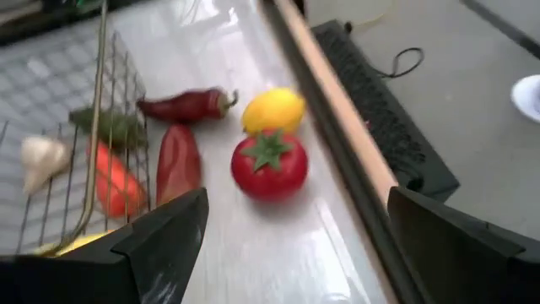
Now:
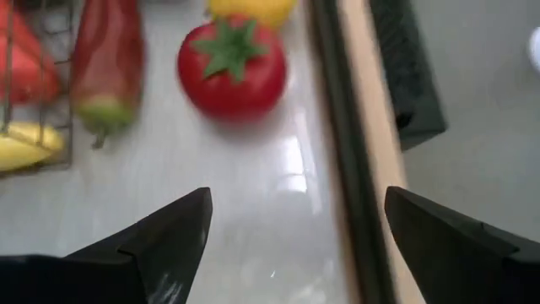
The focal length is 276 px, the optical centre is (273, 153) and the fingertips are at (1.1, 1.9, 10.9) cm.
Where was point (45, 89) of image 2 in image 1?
[136, 203]
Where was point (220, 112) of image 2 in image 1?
[266, 194]
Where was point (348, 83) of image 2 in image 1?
[352, 157]
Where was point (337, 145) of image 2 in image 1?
[356, 204]
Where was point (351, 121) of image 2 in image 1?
[362, 183]
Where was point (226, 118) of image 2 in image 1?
[270, 198]
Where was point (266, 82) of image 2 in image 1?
[295, 167]
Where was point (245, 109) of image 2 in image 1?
[283, 189]
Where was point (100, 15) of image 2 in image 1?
[173, 148]
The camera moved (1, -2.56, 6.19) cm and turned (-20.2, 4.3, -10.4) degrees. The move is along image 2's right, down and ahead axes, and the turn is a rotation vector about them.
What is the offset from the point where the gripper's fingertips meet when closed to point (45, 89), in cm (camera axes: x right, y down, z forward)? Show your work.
In image 1: (136, 203)
Lens distortion: small
Corrected for the turn = (136, 203) rotated by (20.2, -4.3, 10.4) degrees = (109, 76)
Parallax in x = 109 - 45 = 64 px
Pixels from centre = 109 - 273 = -164 px
Depth = (focal length × move right - pixels from centre × move ahead) / parallax = (276 × 1 - (-164) × 6.19) / 64 = (276 - (-1015.16)) / 64 = 1291.16 / 64 = 20.2 cm
Right of the camera ≈ -17.0 cm
Down from the camera ≈ -4.8 cm
Offset = (right, down, depth) - fingertips = (-17.0, -4.8, 20.2) - (1.1, 1.9, 10.9) = (-18.1, -6.7, 9.3) cm
Between the fingers? no
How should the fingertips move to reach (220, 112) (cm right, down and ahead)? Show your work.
In image 1: (266, 194)
Lens distortion: small
Corrected for the turn = (266, 194) rotated by (20.2, -4.3, 10.4) degrees = (246, 92)
Parallax in x = 246 - 220 = 26 px
Pixels from centre = 246 - 273 = -27 px
Depth = (focal length × move right - pixels from centre × move ahead) / parallax = (276 × 1 - (-27) × 6.19) / 26 = (276 - (-167.13)) / 26 = 443.13 / 26 = 17.0 cm
Right of the camera = (x - centre x) × depth / focal length = (220 - 273) × 17.0 / 276 = -3.3 cm
Down from the camera = (y - centre y) × depth / focal length = (112 - 153) × 17.0 / 276 = -2.5 cm
Offset = (right, down, depth) - fingertips = (-3.3, -2.5, 17.0) - (1.1, 1.9, 10.9) = (-4.4, -4.4, 6.1) cm
Between the fingers? no
